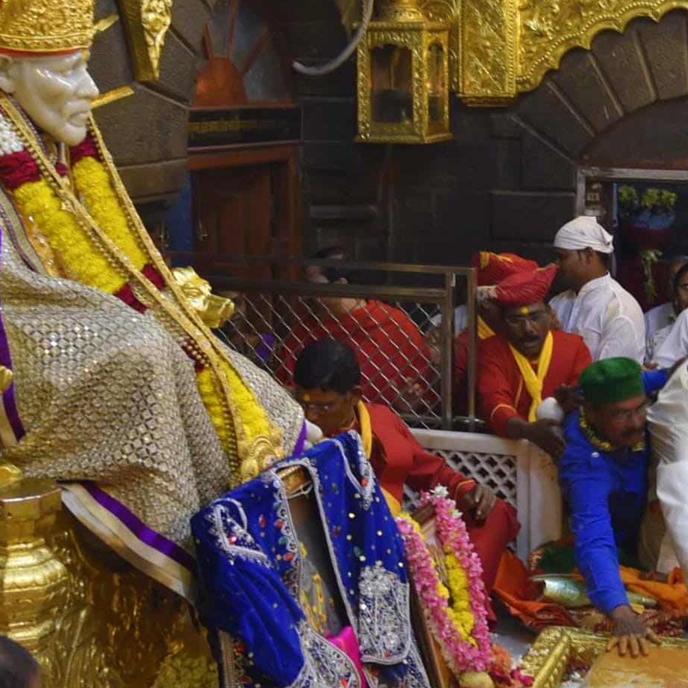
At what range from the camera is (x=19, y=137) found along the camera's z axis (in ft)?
13.0

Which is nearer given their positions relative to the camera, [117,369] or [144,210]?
[117,369]

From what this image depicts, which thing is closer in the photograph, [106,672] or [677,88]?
[106,672]

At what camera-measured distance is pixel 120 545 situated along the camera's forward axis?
3.68 metres

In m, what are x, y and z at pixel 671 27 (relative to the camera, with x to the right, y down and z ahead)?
(1.70, -1.65, 7.75)

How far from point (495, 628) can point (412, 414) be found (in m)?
1.04

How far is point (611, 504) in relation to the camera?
17.4 ft

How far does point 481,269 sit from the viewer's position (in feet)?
20.5

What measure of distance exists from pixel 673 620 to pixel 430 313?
9.01ft

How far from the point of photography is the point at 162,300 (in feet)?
13.6

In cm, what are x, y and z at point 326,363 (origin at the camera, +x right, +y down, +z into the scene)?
(-5, 6, 460)

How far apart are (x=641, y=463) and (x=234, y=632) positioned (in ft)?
6.84

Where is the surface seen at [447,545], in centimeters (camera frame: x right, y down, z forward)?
(31, 61, 460)

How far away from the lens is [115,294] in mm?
4073

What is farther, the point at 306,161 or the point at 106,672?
the point at 306,161

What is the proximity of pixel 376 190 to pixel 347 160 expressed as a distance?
0.97 ft

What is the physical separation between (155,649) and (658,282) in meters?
4.60

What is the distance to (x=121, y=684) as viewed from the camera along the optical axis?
13.2 ft

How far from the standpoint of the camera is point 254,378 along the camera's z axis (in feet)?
14.0

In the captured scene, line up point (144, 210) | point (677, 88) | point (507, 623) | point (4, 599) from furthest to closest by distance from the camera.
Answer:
point (677, 88), point (144, 210), point (507, 623), point (4, 599)

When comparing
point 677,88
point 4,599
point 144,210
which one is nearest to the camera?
point 4,599

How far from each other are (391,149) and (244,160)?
1.07m

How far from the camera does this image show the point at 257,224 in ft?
25.5
